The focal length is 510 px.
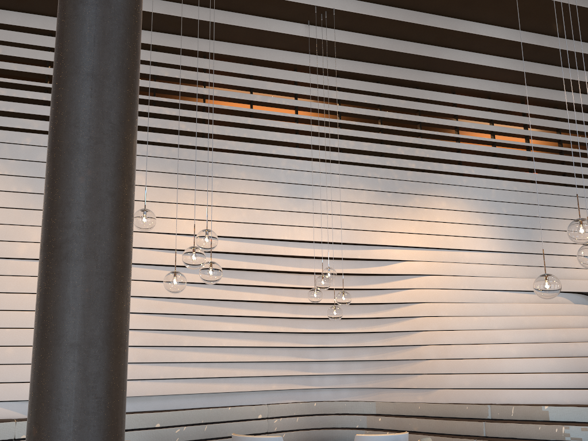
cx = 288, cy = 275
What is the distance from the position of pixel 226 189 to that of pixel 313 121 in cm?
156

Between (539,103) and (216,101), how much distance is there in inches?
200

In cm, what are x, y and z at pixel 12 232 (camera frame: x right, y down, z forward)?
(-287, -44, 528)

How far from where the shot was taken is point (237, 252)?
5.99 metres

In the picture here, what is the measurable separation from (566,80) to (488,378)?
4559mm

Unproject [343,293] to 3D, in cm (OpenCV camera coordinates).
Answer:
(59, 19, 539)

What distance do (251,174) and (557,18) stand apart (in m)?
4.50

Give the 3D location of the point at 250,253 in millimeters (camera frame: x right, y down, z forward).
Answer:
(-446, -259, 6025)

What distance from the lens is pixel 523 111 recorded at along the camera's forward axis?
296 inches

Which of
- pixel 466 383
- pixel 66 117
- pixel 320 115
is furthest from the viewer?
pixel 320 115

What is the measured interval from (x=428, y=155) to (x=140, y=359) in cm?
454

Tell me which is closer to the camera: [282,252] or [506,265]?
[282,252]

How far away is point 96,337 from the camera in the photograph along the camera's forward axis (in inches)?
79.1

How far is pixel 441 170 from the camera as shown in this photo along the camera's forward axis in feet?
22.6

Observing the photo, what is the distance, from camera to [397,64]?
6.90 meters

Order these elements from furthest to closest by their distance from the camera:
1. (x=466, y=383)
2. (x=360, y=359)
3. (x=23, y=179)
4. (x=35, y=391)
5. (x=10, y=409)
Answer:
(x=360, y=359)
(x=466, y=383)
(x=23, y=179)
(x=10, y=409)
(x=35, y=391)

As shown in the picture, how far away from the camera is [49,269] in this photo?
2.04 metres

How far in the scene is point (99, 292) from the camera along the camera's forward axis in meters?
2.04

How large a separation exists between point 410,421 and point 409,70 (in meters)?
4.70

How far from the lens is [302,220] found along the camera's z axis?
20.3ft

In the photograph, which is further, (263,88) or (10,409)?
(263,88)

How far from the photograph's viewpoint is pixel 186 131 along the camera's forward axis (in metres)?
6.02
